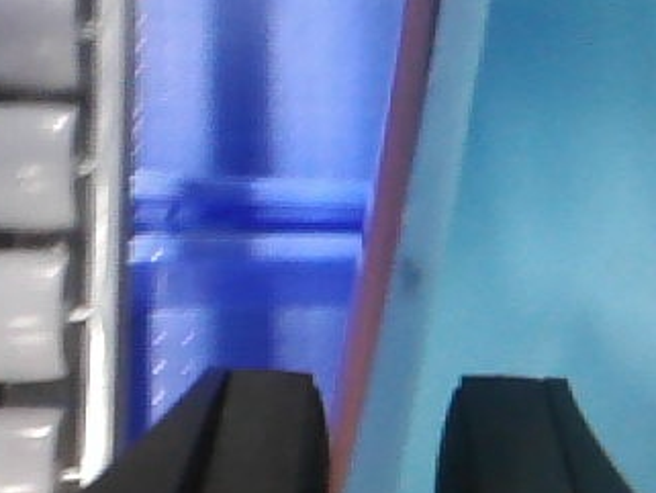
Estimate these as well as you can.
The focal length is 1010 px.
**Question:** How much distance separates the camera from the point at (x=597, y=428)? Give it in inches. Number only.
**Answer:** 8.7

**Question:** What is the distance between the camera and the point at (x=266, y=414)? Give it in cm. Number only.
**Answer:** 10.7

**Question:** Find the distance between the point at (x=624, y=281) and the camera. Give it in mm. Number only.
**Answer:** 199

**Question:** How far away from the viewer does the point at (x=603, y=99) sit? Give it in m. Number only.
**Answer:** 0.220

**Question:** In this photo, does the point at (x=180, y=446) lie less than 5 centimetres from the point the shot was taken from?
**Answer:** no

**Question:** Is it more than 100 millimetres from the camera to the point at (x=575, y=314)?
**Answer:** yes

